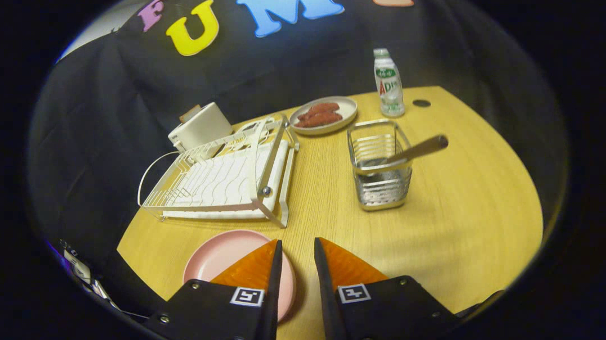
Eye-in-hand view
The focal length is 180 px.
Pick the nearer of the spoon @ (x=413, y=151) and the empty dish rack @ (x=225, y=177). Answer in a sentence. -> Comparing how far the spoon @ (x=413, y=151) and the empty dish rack @ (x=225, y=177) are from the camera, the nearer is the spoon.
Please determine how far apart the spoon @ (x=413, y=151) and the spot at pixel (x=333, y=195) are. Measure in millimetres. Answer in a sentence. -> The Euclidean distance from the spoon @ (x=413, y=151) to the spot at pixel (x=333, y=195) measures 168 millimetres.
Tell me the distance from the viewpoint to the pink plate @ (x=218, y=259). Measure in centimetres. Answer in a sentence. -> Along the camera's viewing axis, the pink plate @ (x=218, y=259) is 24.3 centimetres out.
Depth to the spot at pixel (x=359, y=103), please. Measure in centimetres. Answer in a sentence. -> Relative to the camera, the spot at pixel (x=359, y=103) sits at a depth of 55.3 centimetres.
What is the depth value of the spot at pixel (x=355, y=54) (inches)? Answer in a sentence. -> The camera is separated from the spot at pixel (x=355, y=54) by 19.6 inches.
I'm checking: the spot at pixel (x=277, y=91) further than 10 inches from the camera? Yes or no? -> Yes.
